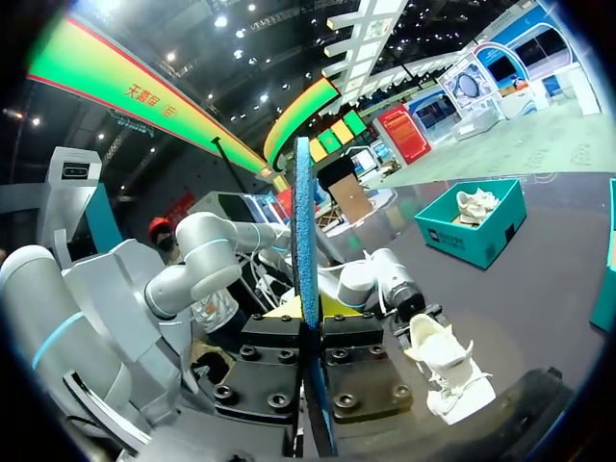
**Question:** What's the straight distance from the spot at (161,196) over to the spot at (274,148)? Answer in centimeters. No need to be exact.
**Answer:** 497 centimeters

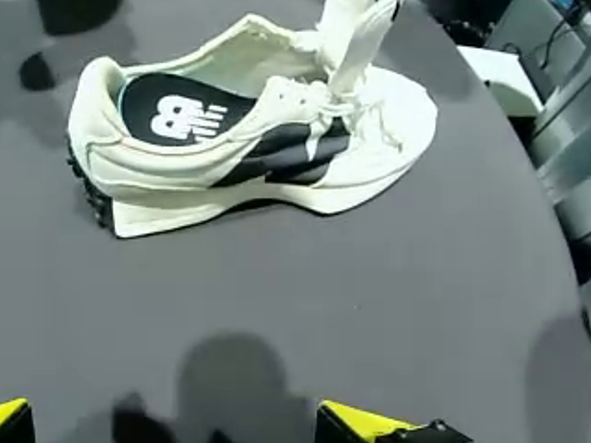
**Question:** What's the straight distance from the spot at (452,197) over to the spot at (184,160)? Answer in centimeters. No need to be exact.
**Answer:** 25 centimeters

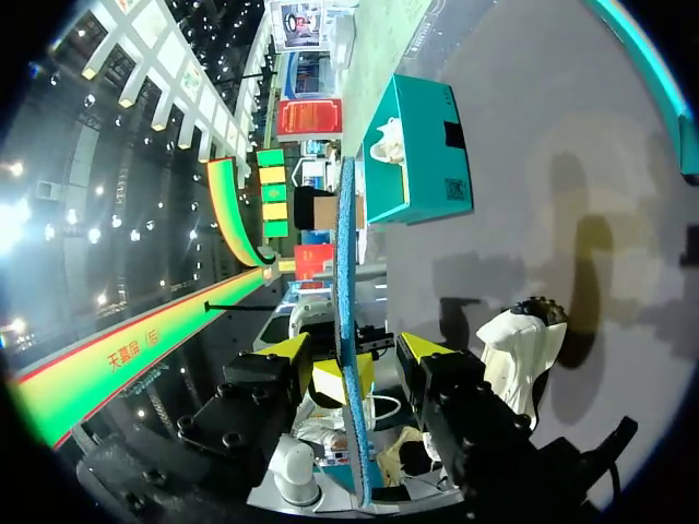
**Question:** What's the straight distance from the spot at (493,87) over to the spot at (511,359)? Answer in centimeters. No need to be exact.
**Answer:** 42 centimeters

